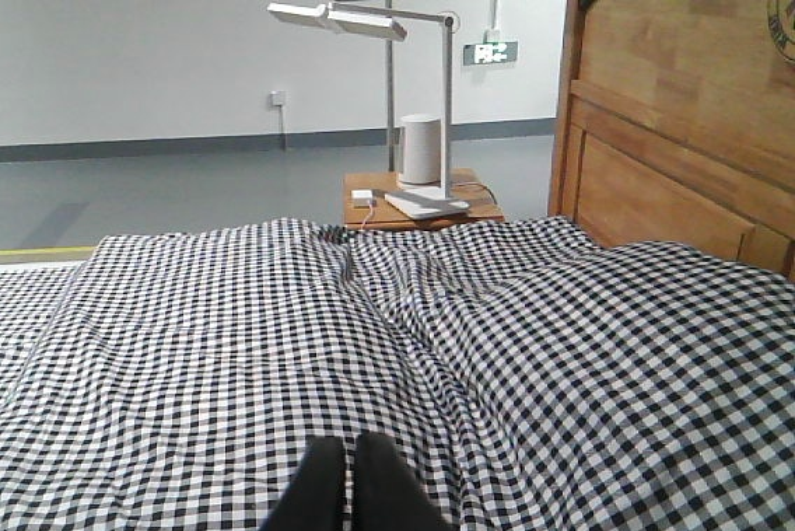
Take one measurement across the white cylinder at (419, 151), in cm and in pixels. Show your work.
True size ~ 19.2 cm
Opposite edges: (419, 114), (419, 184)
Size in pixels = 184 - 114 = 70 px
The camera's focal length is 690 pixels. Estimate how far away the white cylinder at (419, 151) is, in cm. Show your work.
Distance = focal length * true size / size in pixels = 690 * 19.2 / 70 = 189.3 cm
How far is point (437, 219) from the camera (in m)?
1.742
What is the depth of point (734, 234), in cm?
93.2
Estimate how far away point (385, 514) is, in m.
0.088
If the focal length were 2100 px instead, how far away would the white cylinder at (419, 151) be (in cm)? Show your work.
Distance = focal length * true size / size in pixels = 2100 * 19.2 / 70 = 576.0 cm
